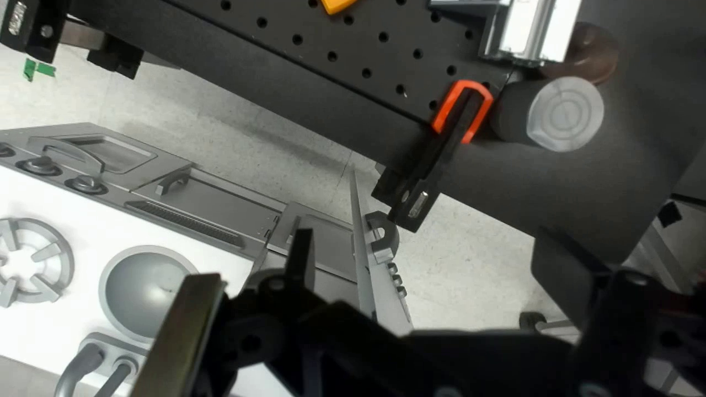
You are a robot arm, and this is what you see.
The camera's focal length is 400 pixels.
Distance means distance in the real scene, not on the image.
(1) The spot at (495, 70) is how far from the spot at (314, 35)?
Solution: approx. 136 mm
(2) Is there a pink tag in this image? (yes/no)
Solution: no
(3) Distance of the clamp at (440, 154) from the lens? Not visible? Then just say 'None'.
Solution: approx. 279 mm
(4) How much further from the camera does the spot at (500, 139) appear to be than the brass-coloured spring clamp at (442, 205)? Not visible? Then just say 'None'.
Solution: None
